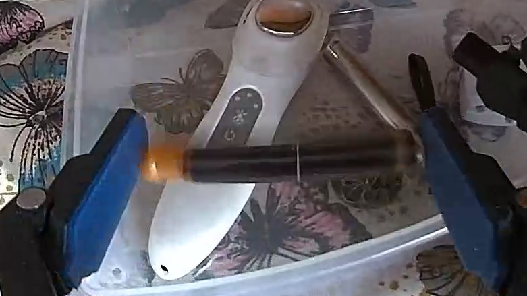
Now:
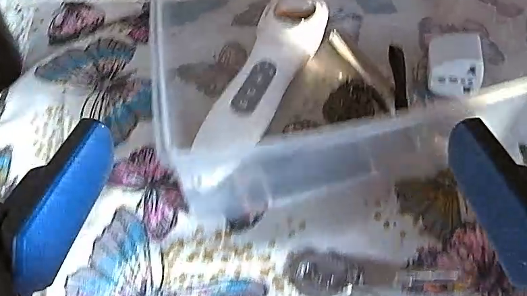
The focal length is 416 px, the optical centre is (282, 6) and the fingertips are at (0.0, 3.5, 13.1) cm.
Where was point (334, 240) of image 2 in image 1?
out of view
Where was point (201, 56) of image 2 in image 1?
[164, 71]
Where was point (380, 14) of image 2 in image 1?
[396, 8]
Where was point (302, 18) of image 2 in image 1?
[294, 26]
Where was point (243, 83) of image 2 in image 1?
[213, 124]
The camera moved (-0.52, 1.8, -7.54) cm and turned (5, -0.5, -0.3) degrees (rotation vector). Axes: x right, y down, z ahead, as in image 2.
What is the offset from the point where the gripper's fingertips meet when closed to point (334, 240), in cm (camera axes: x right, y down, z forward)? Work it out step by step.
Same point in image 1: out of view, so can't triangulate
Depth ≈ 18.4 cm
Right of the camera ≈ 2.6 cm
Down from the camera ≈ 11.8 cm
From the fingertips = (right, down, depth) - fingertips = (2.6, 11.8, 18.4) - (0.0, 3.5, 13.1) = (2.6, 8.3, 5.3) cm
Between the fingers? no
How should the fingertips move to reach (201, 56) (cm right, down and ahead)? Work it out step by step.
Same point in image 1: (164, 71)
Lens distortion: small
Without the rotation = (164, 71) rotated by (-5, 0.5, 0.3) degrees = (165, 108)
Disparity in y = 108 - 56 = 52 px
Pixels from centre = 108 - 6 = 102 px
Depth = (focal length * move down - pixels from centre * move ahead) / disparity = (416 * 1.8 - 102 * (-7.54)) / 52 = (748.8 - (-769.08)) / 52 = 1517.88 / 52 = 29.2 cm
Right of the camera = (x - centre x) * depth / focal length = (201 - 282) * 29.2 / 416 = -5.7 cm
Down from the camera = (y - centre y) * depth / focal length = (56 - 6) * 29.2 / 416 = 3.5 cm
From the fingertips = (right, down, depth) - fingertips = (-5.7, 3.5, 29.2) - (0.0, 3.5, 13.1) = (-5.7, 0.0, 16.1) cm
Between the fingers? no
